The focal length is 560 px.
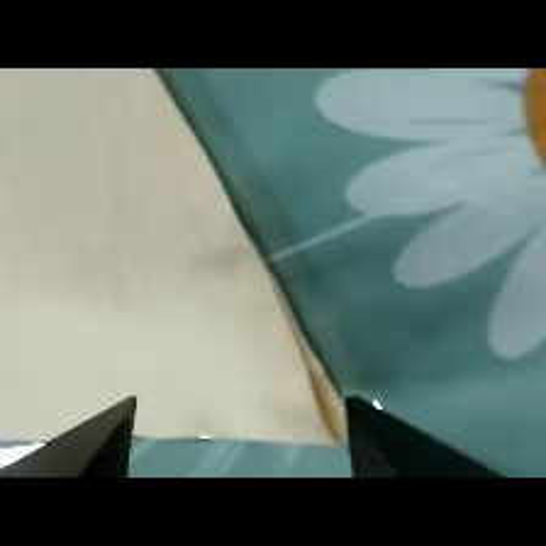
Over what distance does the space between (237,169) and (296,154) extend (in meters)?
0.019

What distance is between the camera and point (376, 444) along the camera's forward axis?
16.4 centimetres

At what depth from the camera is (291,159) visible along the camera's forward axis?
148 millimetres

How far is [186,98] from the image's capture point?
0.498 feet

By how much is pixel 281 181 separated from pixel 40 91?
8.2 cm

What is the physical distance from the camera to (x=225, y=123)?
0.494ft

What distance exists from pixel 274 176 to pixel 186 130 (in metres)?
0.028

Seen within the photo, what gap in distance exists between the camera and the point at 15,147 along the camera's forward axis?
19.0 cm

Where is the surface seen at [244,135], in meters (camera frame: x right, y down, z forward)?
(0.002, -0.045, 0.150)

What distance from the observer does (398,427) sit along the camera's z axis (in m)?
0.164

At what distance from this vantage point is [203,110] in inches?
5.97

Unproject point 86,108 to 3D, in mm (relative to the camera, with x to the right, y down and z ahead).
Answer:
(-45, -59, 168)

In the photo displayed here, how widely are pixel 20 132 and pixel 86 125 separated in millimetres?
29

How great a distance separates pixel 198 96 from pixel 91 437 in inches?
3.85

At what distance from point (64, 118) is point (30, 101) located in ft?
0.043

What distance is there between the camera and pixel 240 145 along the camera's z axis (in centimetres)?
15.2

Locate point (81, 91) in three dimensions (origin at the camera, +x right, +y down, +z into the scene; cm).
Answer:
(-4.6, -6.3, 16.5)

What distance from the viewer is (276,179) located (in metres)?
0.153
